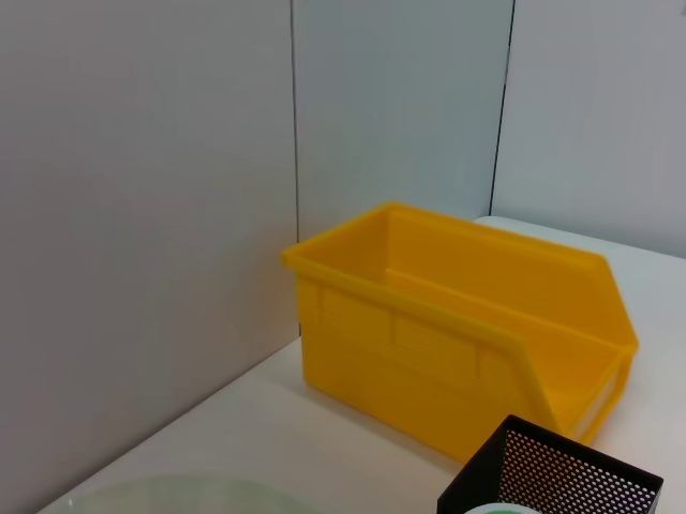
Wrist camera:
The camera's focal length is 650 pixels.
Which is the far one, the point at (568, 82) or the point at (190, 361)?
point at (568, 82)

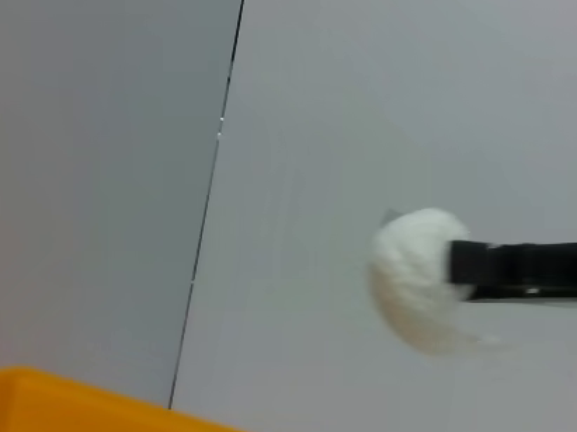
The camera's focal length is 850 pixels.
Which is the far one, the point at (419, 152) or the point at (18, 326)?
point at (419, 152)

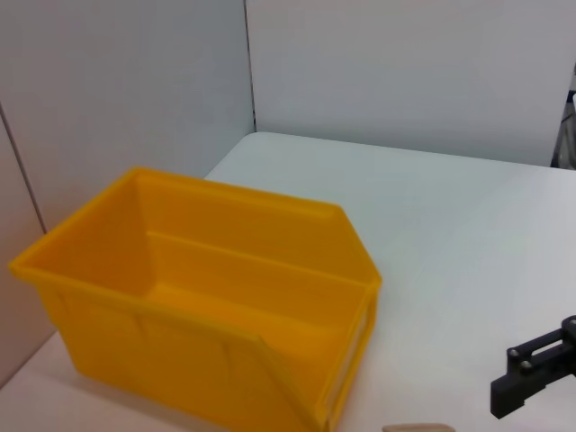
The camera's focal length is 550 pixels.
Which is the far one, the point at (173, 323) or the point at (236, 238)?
point at (236, 238)

